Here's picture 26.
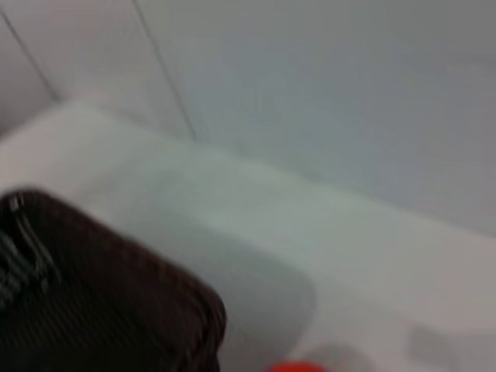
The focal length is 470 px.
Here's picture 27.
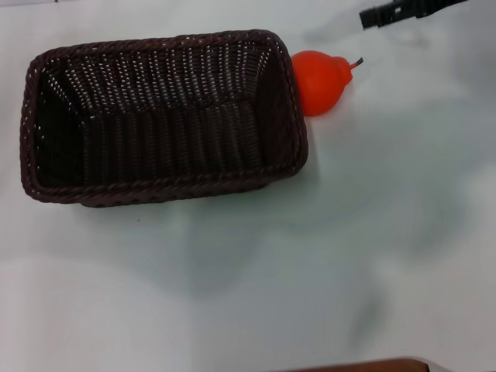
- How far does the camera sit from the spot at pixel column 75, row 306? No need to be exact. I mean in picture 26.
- 51 cm.
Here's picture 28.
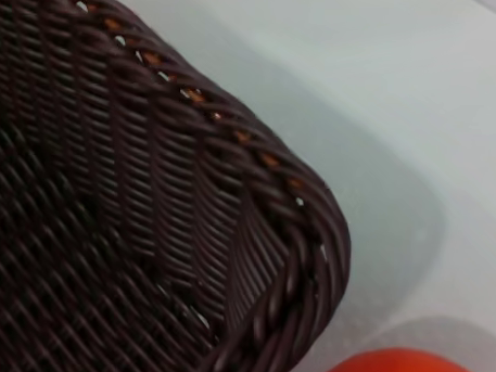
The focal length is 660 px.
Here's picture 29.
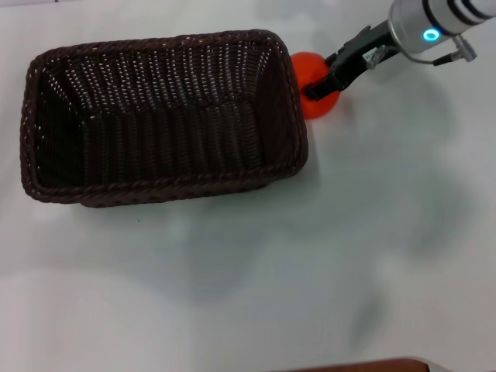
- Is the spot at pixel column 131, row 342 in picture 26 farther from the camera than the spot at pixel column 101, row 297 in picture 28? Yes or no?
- Yes.
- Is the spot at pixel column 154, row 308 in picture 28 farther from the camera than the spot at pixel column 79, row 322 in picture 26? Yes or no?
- No.
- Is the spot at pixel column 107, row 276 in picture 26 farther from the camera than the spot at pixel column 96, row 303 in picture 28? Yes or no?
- Yes.
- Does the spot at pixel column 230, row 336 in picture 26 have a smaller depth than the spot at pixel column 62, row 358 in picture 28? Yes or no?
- No.
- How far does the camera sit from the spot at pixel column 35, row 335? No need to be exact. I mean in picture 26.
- 50 cm.
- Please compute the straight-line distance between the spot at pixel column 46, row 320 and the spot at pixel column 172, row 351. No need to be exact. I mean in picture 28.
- 6 cm.
